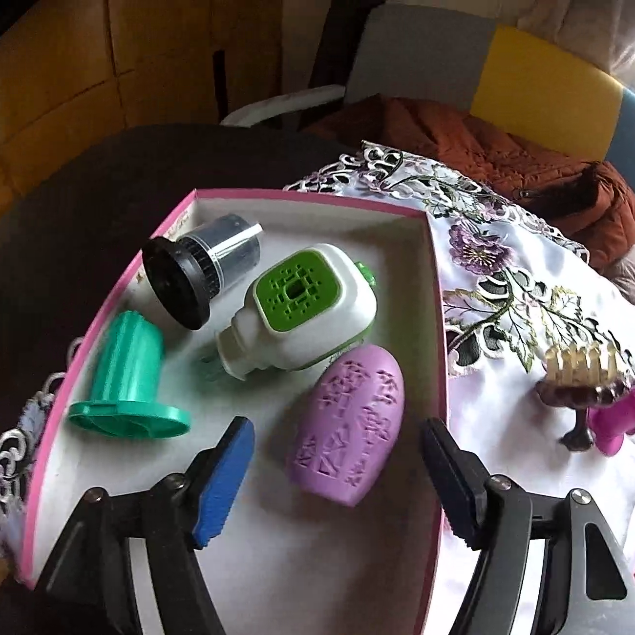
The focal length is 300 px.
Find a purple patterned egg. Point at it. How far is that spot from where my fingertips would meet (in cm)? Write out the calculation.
Where the fingertips would meet: at (339, 424), depth ≈ 12.9 cm
Purple patterned egg: at (351, 425), depth ≈ 11.8 cm
Forward = object depth - fingertip depth = 11.8 - 12.9 = -1.1 cm
Right of the fingertips ≈ 0.5 cm
Down from the fingertips ≈ -0.3 cm
Total distance = √(forward² + right² + down²) = √((-1.1)² + 0.5² + (-0.3)²) = 1.2 cm
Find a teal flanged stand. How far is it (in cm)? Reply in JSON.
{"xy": [129, 381], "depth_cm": 11.4}
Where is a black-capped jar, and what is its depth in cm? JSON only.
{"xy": [202, 274], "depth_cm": 13.5}
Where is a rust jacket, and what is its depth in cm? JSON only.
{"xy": [534, 166], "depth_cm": 41.3}
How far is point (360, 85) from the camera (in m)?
0.646
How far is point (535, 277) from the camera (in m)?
0.223
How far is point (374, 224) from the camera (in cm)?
20.7
